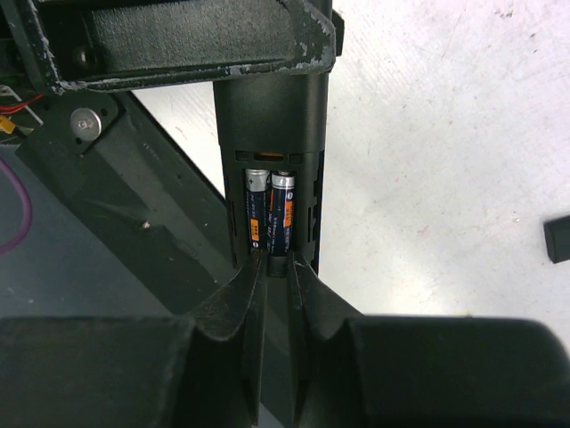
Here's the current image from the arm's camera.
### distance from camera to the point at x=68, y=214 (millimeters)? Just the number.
360

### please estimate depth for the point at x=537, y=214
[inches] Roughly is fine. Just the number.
12

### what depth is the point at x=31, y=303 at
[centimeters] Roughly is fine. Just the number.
41

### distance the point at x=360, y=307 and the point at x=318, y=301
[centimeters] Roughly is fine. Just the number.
28

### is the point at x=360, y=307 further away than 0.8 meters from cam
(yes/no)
no

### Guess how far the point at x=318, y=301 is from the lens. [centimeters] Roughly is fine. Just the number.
9

